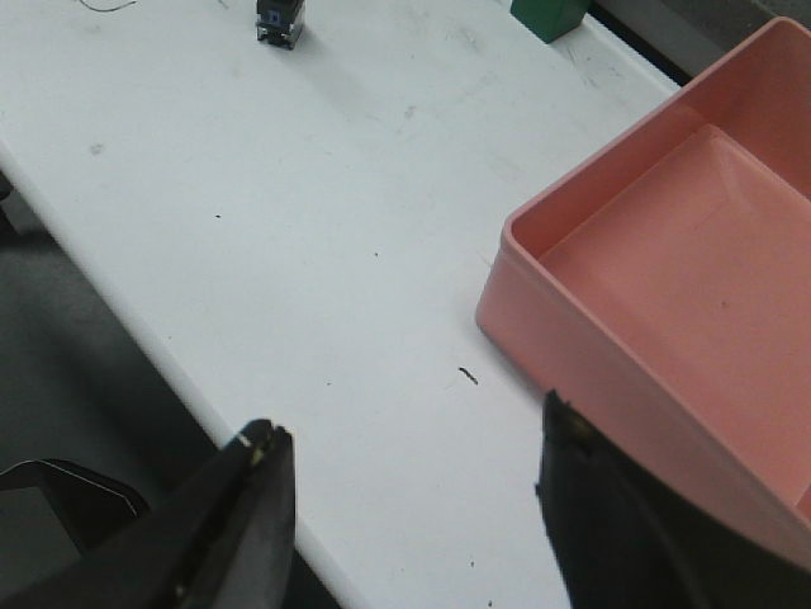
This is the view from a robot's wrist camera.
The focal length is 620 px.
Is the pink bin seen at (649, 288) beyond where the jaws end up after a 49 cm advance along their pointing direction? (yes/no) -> no
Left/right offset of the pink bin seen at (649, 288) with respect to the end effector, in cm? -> right by 16.7
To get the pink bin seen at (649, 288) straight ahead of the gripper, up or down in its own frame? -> down
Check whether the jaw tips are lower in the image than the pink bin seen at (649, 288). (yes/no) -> yes
